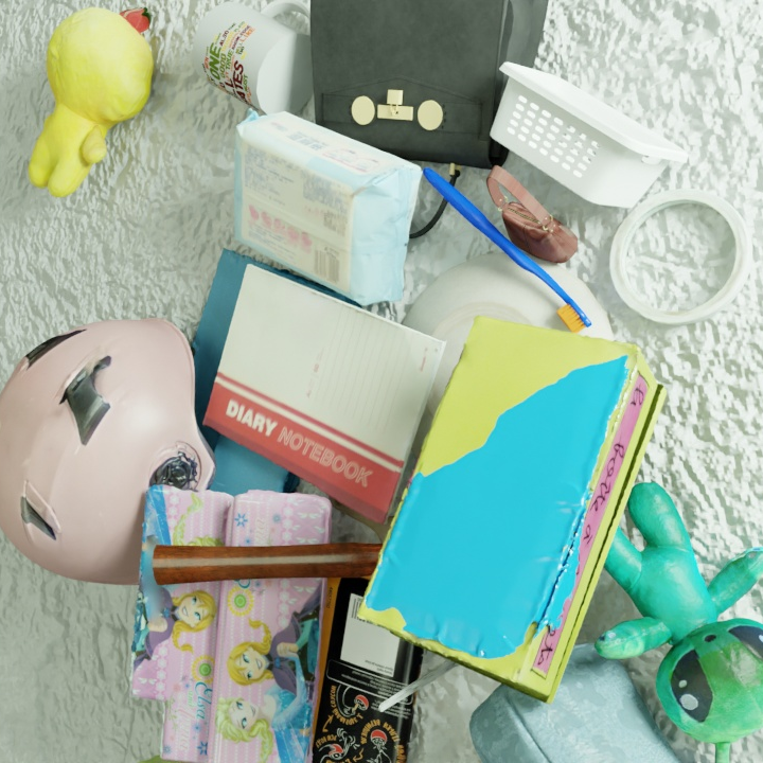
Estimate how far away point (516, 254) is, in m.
0.711
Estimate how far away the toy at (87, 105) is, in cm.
98.2
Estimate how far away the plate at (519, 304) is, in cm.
73.6
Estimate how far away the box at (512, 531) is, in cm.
62.6
